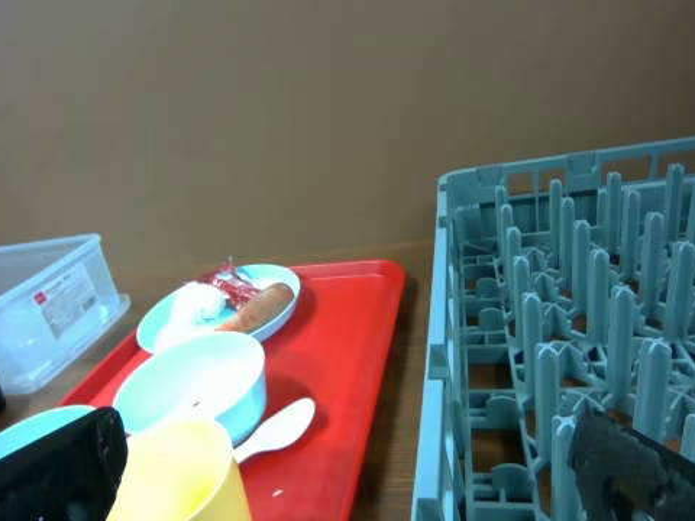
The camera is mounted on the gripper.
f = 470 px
(1) does the camera sit more than 0.3 m from pixel (58, 226)
Write 1 for yes and 0 for no.
Solution: 1
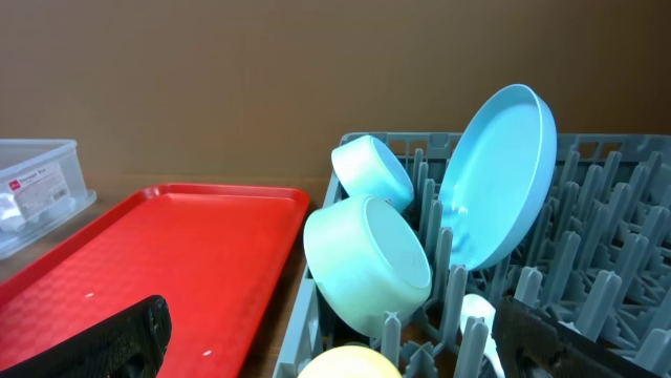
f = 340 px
(2) does the camera sit more than 1 m from pixel (193, 139)
Write 1 for yes and 0 for no.
Solution: 0
